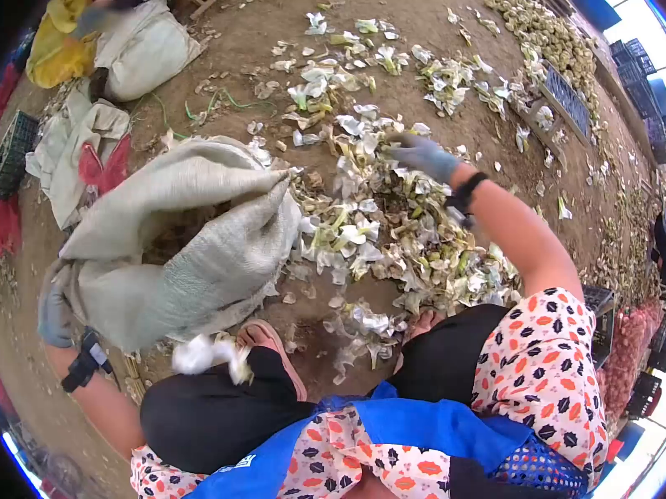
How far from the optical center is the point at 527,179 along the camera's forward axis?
662 mm

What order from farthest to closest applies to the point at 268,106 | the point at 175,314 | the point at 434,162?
the point at 268,106, the point at 434,162, the point at 175,314

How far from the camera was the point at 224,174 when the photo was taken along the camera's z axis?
1.040ft

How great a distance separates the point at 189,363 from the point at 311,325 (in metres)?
0.40

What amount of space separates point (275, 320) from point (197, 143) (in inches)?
17.12

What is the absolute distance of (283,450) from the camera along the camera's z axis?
6.55 inches

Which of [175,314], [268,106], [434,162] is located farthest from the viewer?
[268,106]

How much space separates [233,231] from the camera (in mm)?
337

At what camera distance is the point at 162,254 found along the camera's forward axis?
397 millimetres

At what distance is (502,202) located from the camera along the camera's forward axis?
299 millimetres

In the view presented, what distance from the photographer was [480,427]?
0.453 feet

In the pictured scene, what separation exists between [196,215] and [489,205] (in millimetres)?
509

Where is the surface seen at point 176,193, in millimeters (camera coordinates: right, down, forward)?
(-206, -73, 285)

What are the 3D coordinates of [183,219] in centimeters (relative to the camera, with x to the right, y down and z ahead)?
(-28.8, -5.8, 42.9)

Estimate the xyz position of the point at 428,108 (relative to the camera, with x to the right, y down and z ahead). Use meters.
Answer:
(0.273, -0.416, 0.630)

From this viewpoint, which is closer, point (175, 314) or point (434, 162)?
point (175, 314)

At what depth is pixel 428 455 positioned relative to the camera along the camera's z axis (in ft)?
0.39

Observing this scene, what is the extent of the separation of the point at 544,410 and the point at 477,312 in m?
0.20

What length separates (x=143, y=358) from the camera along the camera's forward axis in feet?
1.97

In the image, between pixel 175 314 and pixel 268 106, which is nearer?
pixel 175 314

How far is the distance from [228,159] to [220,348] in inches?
12.11

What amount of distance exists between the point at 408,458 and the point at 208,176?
0.37 m
